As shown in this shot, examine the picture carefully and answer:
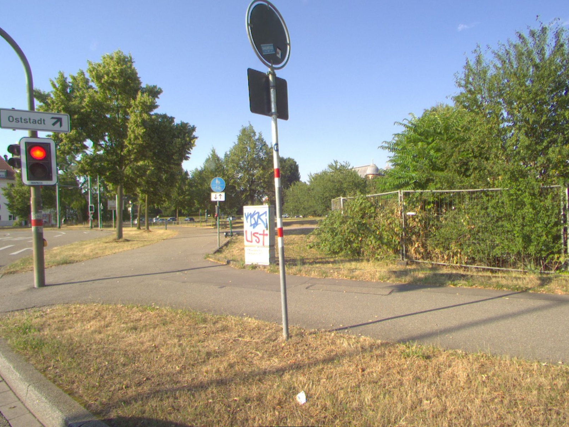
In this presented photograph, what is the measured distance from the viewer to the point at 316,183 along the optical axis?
7208cm

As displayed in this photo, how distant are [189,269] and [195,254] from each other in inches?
129

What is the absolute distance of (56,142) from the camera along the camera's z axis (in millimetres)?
16746

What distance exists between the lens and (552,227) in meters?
6.93

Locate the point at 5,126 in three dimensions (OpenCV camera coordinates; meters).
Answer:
(-5.88, -1.75, 7.47)

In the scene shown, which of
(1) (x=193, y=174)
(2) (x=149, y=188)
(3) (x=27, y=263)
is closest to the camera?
(3) (x=27, y=263)

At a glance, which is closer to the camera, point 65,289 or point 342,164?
point 65,289

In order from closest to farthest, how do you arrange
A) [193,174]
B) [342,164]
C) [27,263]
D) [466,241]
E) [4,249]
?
[466,241], [27,263], [4,249], [193,174], [342,164]

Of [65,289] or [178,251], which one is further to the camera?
[178,251]

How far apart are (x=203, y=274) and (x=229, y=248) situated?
18.0 feet

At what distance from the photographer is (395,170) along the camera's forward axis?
33.2 ft

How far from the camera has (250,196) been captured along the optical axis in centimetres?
3208

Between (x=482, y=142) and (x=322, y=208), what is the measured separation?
52655 millimetres

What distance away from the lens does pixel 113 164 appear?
59.8 feet

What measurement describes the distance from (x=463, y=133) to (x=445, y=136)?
1208 mm

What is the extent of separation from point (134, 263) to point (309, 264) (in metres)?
5.61

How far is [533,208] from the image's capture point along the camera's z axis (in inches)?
293

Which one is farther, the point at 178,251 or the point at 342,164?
the point at 342,164

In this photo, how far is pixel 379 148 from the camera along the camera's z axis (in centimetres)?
1215

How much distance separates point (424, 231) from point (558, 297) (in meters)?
4.19

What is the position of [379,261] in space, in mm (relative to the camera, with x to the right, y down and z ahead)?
(2789, 1340, 10163)

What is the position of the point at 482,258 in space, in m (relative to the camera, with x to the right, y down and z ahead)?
(4.69, 1.02, 8.20)

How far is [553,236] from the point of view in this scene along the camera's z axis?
7271mm
